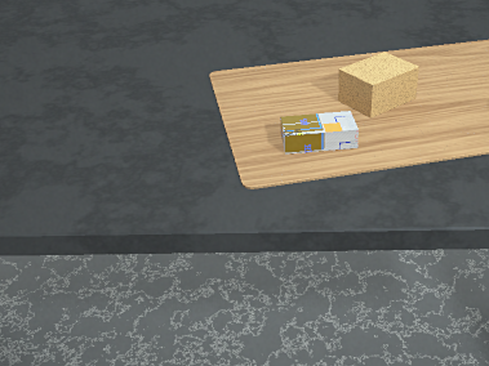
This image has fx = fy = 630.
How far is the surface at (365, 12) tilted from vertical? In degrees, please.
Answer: about 90 degrees
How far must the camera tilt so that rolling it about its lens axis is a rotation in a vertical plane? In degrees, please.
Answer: about 34 degrees
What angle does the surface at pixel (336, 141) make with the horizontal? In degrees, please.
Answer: about 90 degrees
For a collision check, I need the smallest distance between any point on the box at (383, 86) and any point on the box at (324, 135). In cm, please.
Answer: about 3.7cm
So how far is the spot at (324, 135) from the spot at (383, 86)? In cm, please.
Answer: about 11.2cm
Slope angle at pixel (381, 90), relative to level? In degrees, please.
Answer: about 90 degrees
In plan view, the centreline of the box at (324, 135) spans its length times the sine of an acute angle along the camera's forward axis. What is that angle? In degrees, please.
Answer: about 4 degrees
